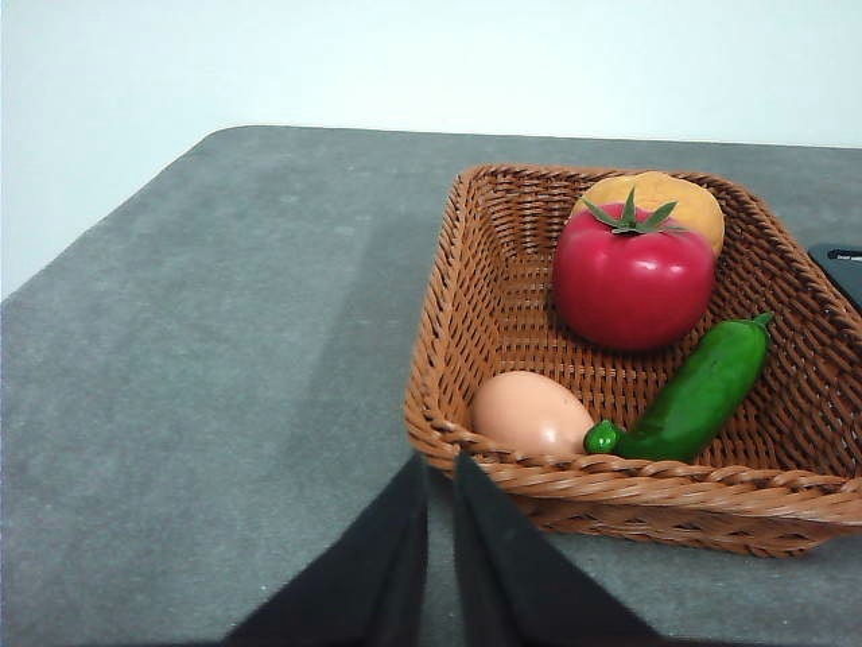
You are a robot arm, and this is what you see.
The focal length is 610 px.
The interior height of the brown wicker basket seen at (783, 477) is 0.06 metres.
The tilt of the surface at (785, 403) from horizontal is 66°.
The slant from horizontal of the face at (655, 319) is 81°.
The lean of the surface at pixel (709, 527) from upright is 14°.
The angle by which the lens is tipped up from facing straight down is 56°.
